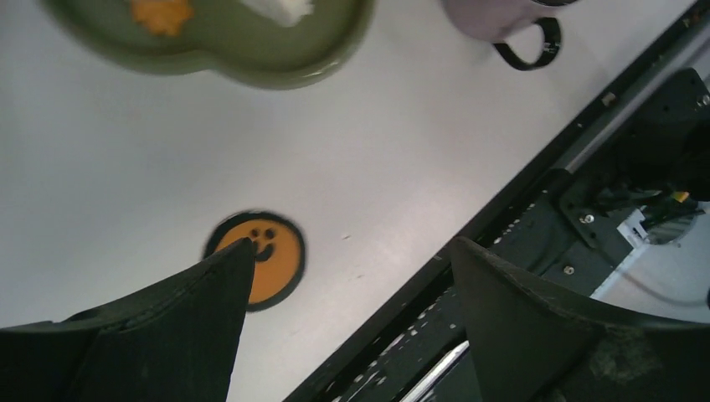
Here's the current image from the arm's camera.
Q1. Because of the purple mug at pixel (489,20), which side of the frame is the risky lane, left or right?
A1. right

Q2. Once the photo is flipped top to bottom, which side of the frame holds the purple mug at pixel (489,20), right or left?
A2. right

Q3. Rotate the picture 90 degrees anticlockwise: which edge, top or bottom, is the handle at pixel (548,23) now closer to?
A3. top

